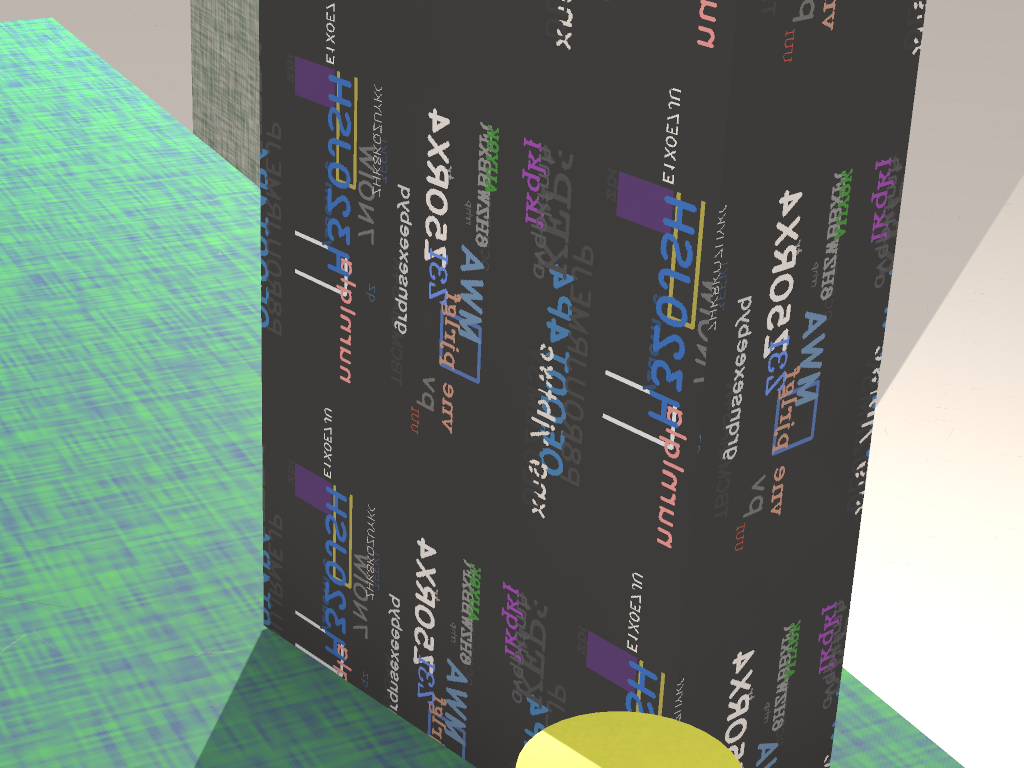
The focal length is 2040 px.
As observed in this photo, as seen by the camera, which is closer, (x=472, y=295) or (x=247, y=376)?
(x=472, y=295)

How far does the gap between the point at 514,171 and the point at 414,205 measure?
37mm

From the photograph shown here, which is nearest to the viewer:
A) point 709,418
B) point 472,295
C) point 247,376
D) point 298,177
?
point 709,418

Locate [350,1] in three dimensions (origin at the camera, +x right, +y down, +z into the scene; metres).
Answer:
(-0.037, -0.087, 0.465)

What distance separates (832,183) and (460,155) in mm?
84

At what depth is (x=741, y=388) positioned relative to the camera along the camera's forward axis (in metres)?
0.422

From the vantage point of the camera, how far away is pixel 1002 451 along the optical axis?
258.6cm

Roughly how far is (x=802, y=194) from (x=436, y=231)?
0.091m

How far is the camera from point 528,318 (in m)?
0.447

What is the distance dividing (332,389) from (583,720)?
244mm

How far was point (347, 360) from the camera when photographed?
1.644ft

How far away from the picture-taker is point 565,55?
41.8 cm

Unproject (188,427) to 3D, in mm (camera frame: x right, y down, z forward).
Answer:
(-108, 14, 677)

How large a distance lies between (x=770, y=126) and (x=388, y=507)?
155 mm

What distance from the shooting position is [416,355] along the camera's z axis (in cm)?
48.0

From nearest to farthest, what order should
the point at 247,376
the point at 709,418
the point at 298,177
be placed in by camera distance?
the point at 709,418 → the point at 298,177 → the point at 247,376

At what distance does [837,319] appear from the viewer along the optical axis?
43.8 cm

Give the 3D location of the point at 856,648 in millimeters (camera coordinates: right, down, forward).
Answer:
(360, 276, 2128)

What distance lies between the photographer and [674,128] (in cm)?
40.0

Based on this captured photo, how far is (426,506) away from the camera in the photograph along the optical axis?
49.2 centimetres

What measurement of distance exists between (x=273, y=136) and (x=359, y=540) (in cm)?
10.4

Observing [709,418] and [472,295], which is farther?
[472,295]

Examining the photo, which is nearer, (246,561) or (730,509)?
(730,509)
